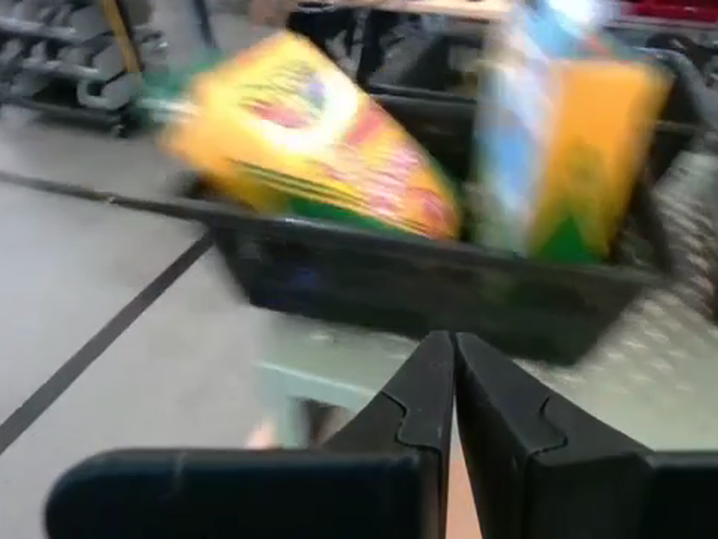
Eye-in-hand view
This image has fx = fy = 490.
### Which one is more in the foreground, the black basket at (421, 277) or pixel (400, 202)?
The black basket at (421, 277)

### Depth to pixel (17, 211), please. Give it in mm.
About 2163 mm

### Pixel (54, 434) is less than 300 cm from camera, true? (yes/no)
Yes

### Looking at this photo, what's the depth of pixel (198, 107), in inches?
About 6.5 in

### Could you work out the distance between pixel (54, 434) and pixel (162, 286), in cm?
About 57.1 cm

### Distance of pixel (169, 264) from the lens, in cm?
About 182.7 cm

